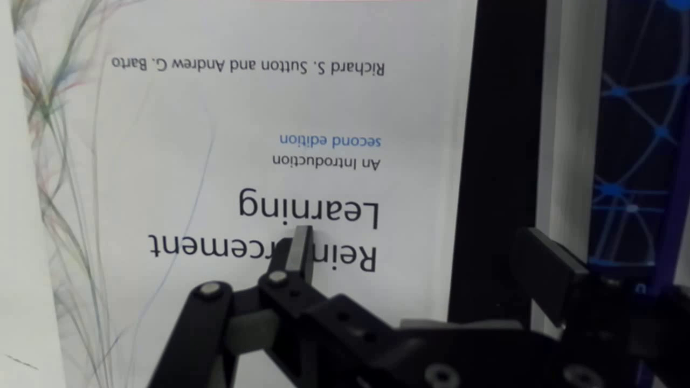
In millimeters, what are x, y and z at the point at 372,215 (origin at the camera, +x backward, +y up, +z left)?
(-154, -9, -14)

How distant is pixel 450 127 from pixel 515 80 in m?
0.029

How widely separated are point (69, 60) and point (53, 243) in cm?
8.2

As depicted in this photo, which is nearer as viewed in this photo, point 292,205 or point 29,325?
point 292,205

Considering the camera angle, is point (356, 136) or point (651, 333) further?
point (356, 136)

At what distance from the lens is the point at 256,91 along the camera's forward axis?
0.484 ft

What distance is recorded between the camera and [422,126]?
14.5 centimetres

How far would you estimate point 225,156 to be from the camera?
15.4 cm

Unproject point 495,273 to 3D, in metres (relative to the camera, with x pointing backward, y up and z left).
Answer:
(-0.160, -0.035, -0.067)

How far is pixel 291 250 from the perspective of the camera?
13.2cm

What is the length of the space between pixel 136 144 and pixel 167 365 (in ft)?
0.357

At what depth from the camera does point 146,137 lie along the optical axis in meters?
0.155

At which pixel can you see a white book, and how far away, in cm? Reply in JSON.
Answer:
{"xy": [323, 108], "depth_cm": 14.7}

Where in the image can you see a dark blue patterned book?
(625, 151)

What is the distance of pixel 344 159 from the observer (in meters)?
0.150

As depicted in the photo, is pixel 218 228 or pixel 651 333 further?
pixel 218 228

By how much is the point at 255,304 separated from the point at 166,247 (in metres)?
0.077

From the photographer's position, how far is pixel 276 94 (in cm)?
14.7

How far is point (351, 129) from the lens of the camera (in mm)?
147
